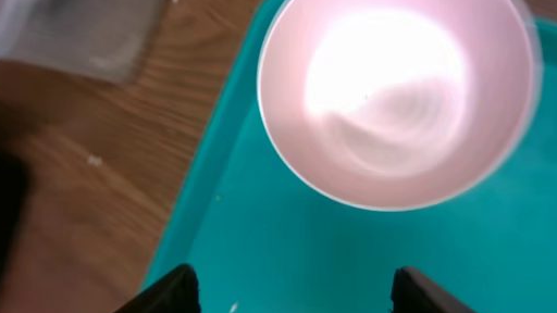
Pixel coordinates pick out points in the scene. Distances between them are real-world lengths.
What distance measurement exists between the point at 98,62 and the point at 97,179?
0.086 metres

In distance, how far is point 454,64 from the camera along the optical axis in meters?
0.185

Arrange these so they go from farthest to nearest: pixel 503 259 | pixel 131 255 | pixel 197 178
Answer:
pixel 131 255 → pixel 197 178 → pixel 503 259

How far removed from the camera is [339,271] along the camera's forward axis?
20.3 cm

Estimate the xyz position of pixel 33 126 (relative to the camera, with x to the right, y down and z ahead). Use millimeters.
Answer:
(-191, -23, 282)

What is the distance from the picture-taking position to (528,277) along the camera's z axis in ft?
0.574

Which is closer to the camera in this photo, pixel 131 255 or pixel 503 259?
pixel 503 259

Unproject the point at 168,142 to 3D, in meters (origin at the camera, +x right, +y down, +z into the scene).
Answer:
(-0.075, -0.009, 0.246)

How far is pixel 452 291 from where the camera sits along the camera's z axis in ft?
0.608

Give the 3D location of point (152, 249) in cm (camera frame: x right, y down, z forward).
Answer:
(-8.6, 6.4, 24.5)

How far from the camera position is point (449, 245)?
187mm

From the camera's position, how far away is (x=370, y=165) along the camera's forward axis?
0.195 m

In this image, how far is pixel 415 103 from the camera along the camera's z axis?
0.628 feet

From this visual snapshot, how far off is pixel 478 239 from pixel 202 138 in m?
0.167

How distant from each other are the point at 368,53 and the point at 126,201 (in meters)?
0.190

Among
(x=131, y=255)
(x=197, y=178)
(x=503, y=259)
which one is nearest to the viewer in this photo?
(x=503, y=259)

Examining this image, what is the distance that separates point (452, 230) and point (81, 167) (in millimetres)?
255

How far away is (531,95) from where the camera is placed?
0.140 metres

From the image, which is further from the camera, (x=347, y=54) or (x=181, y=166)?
(x=181, y=166)

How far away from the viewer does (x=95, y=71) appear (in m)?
0.265

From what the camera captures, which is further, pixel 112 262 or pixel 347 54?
pixel 112 262

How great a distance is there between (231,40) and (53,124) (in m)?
0.156

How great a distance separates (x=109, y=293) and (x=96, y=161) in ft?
0.312
